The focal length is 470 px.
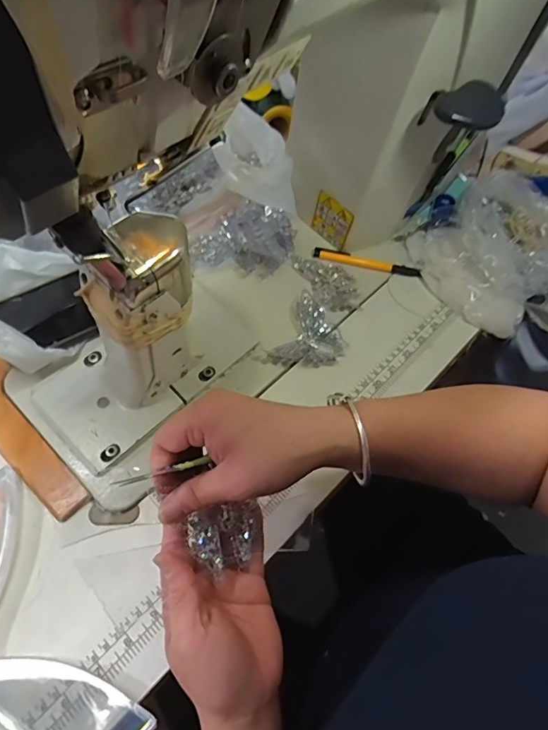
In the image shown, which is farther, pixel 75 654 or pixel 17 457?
pixel 17 457

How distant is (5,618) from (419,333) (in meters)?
0.452

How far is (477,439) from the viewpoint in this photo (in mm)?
316

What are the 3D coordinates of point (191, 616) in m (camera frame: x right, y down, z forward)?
(-0.050, 0.153, 0.282)

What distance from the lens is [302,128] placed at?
46.8 centimetres

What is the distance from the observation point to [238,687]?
276mm

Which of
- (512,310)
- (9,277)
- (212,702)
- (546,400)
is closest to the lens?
(212,702)

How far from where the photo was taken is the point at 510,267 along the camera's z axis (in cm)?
47.4

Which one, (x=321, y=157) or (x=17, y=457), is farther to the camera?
(x=321, y=157)

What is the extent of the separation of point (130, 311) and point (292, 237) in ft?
0.883

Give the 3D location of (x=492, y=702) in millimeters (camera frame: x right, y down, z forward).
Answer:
(103, 160, 220)

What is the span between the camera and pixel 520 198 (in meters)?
0.533

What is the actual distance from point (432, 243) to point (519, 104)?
309 millimetres

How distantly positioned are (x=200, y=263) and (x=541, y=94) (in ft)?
1.823

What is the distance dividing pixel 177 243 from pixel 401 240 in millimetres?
337

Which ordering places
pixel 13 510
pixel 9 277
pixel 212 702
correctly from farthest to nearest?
1. pixel 9 277
2. pixel 13 510
3. pixel 212 702

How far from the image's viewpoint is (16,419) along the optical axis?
424mm

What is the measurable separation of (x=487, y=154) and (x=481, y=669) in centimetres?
64.9

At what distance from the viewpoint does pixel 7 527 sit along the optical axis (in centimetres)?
38.9

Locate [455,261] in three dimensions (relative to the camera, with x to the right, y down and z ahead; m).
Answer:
(0.198, -0.113, 0.512)

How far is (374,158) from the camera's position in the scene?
1.429 ft

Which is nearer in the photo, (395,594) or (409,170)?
(409,170)

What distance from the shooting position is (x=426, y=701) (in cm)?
24.0
